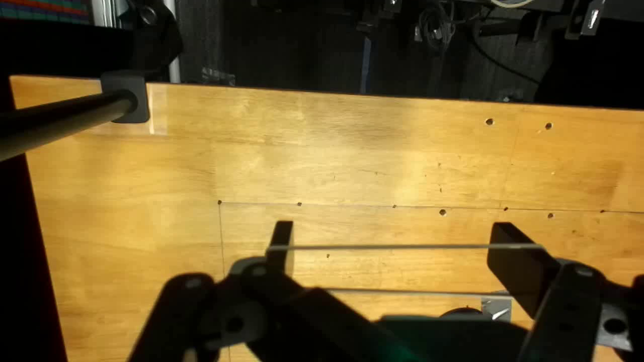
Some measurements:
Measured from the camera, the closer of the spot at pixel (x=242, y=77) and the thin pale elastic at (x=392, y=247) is the thin pale elastic at (x=392, y=247).
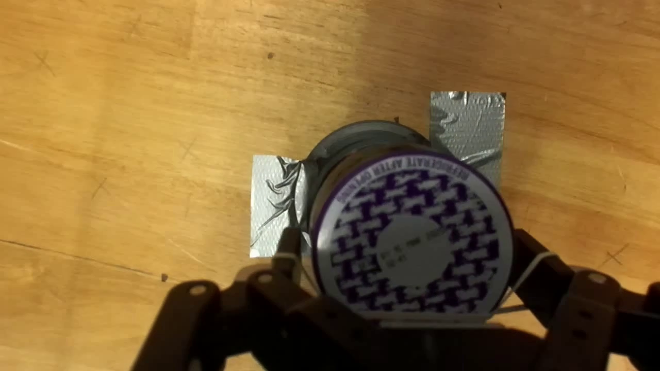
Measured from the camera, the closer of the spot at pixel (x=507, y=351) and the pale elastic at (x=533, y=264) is the spot at pixel (x=507, y=351).
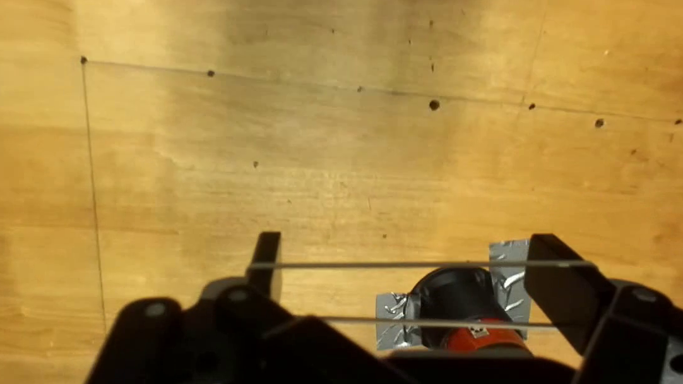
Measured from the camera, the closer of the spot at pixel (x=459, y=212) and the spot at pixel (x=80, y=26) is the spot at pixel (x=80, y=26).
